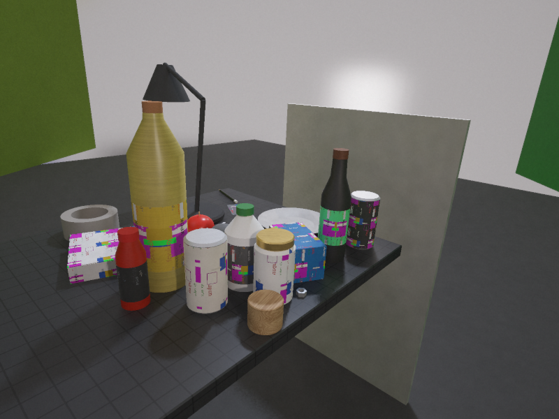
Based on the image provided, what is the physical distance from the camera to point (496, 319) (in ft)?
5.92

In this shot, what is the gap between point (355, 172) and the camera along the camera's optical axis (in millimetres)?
1211

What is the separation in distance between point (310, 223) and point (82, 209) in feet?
1.81

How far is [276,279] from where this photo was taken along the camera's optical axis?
0.55 metres

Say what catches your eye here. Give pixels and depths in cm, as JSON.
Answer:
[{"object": "bottle", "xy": [158, 197], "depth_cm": 54.5}, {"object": "can", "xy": [363, 220], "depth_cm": 76.3}]

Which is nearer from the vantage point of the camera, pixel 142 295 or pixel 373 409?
pixel 142 295

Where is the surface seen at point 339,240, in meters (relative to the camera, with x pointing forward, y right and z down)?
(0.712, 0.121, 0.063)

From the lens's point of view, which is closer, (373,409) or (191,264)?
(191,264)

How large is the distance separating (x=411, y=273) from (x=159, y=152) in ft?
3.05

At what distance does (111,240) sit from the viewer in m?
0.71

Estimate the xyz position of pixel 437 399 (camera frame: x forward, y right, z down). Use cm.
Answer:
(132.3, 59.6, 71.5)

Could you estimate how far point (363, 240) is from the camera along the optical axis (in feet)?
2.55

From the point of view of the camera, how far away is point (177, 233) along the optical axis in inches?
22.92

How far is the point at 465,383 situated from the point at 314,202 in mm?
945

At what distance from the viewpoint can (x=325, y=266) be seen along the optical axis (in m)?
0.71

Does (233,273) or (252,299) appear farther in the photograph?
(233,273)

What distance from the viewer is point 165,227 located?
564 mm

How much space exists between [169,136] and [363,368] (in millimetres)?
1228
